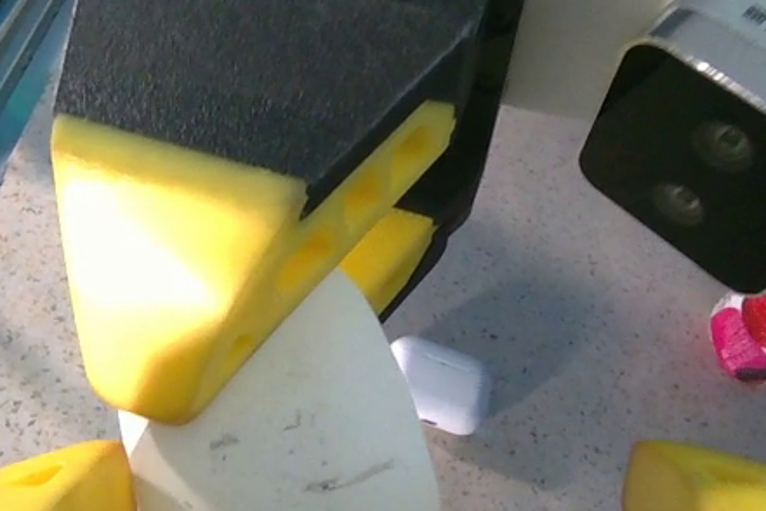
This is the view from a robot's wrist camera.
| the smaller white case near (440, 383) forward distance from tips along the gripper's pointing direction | 21.3 cm |
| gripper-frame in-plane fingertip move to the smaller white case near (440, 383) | 3.5 cm to the right; 15.8 cm down |
